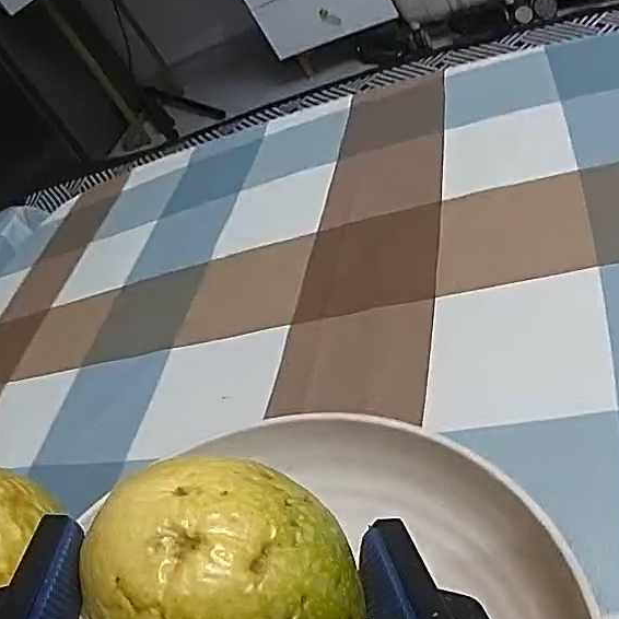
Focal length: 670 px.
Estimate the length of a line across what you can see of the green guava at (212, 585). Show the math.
True size ≈ 4.6 cm
Endpoints: (85, 611), (352, 557)
Size in pixels = √((352 - 85)² + (611 - 557)²) = 272 px
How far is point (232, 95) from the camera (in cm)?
190.6
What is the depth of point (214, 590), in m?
0.096
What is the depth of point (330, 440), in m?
0.202
